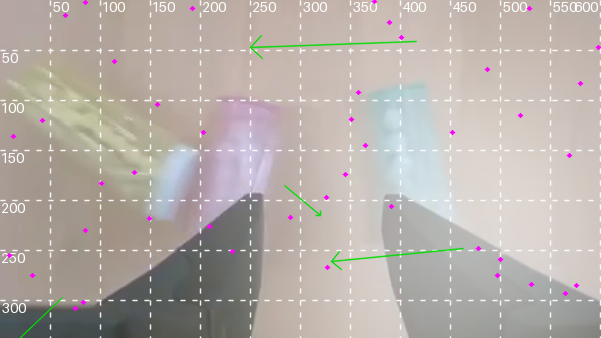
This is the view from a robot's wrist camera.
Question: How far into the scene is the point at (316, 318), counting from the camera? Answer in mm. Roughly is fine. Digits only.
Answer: 175

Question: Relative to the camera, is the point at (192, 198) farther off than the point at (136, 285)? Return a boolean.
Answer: true

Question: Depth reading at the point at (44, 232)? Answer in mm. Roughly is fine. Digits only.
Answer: 152

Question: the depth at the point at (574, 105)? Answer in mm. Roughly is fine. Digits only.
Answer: 206

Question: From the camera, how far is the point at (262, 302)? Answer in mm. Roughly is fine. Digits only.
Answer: 170

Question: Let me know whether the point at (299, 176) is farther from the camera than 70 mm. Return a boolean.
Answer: true

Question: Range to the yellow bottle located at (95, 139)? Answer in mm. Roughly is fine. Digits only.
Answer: 156

